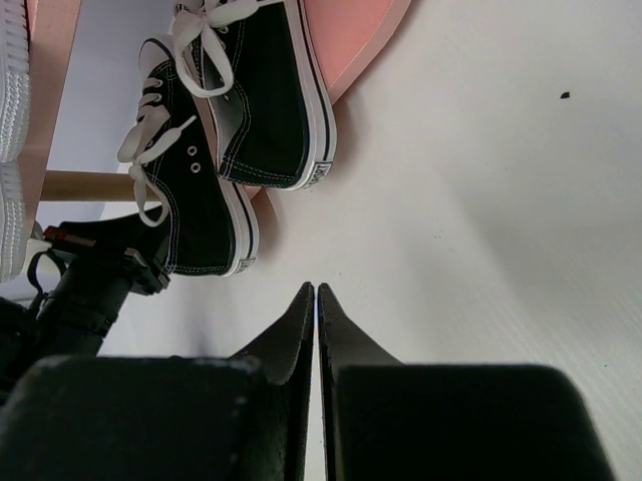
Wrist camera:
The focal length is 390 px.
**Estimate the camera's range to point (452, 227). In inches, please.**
9.6 in

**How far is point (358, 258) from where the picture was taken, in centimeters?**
30.0 cm

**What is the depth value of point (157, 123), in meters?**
0.317 m

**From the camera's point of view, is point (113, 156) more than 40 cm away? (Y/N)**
Y

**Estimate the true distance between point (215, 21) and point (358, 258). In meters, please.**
0.188 m

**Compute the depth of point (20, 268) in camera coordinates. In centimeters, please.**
22.4 cm

